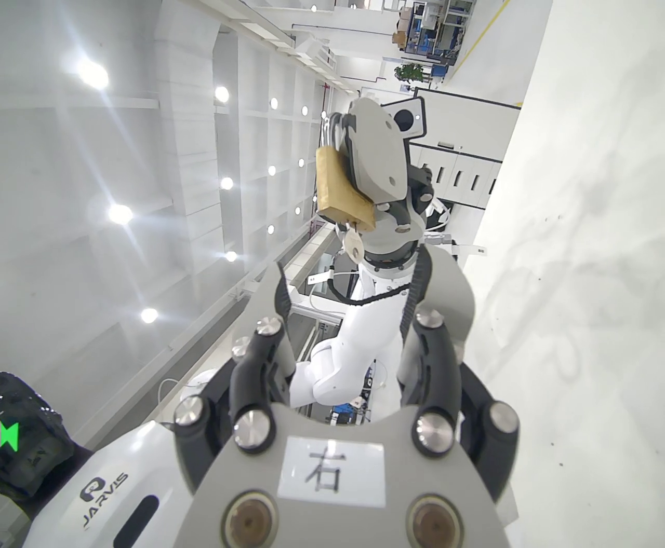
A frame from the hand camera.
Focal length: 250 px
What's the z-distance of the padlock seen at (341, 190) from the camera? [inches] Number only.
4.8
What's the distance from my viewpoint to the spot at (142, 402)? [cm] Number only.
369.0
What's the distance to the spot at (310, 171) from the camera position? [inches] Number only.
258.0
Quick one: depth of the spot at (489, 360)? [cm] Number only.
36.8
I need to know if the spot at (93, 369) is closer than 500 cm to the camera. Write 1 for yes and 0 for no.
1
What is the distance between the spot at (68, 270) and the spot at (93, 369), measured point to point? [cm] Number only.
149.2
